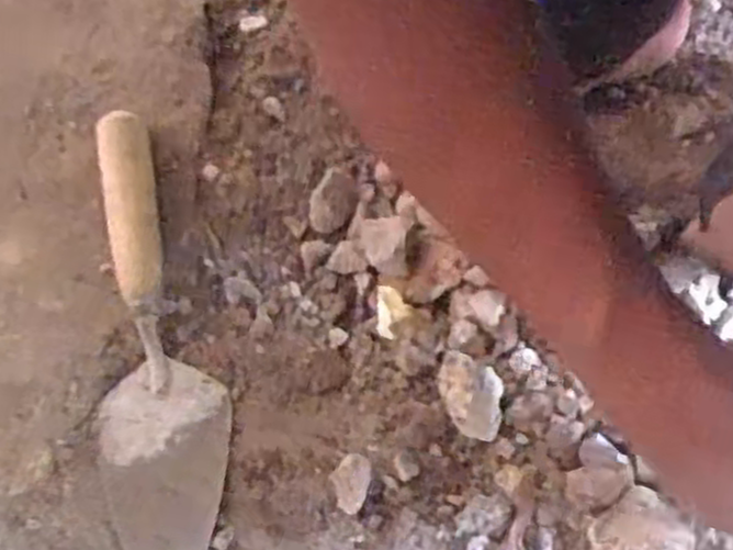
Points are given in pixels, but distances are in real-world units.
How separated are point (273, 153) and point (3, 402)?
0.789ft

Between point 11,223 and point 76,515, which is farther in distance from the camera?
point 11,223

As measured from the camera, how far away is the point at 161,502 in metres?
0.519

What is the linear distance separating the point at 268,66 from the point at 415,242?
0.181 metres

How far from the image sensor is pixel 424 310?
1.802 ft

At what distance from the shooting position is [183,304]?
1.912 feet

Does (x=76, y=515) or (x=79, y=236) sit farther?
(x=79, y=236)

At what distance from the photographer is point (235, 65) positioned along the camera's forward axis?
2.100 ft

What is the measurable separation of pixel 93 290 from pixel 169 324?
0.054m

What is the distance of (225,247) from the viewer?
0.587 meters

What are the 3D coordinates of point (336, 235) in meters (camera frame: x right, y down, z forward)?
(-0.020, -0.025, 0.588)

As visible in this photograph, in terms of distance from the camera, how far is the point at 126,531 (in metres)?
0.507

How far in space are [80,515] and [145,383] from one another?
0.300 ft

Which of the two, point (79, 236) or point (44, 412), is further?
point (79, 236)

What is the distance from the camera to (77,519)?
507 millimetres

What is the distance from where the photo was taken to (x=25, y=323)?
565 mm

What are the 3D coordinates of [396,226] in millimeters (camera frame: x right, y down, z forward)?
(19, -29, 558)

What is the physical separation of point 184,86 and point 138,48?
4.5 cm

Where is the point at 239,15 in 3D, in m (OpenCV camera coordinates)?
(-0.092, -0.186, 0.656)

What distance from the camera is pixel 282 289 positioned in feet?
1.905

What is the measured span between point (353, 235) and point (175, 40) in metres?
0.189
